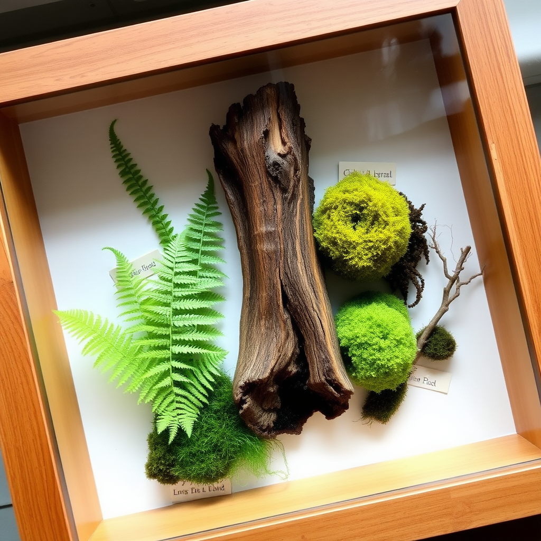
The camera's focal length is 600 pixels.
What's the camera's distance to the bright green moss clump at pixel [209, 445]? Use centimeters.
34.0 cm
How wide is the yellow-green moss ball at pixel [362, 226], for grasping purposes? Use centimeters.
5.3 cm
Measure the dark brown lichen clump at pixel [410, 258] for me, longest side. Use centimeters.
5.9 cm
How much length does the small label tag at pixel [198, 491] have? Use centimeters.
3.5 cm
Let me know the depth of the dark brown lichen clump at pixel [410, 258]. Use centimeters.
36.1 cm
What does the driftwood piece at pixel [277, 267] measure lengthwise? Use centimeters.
18.9 cm
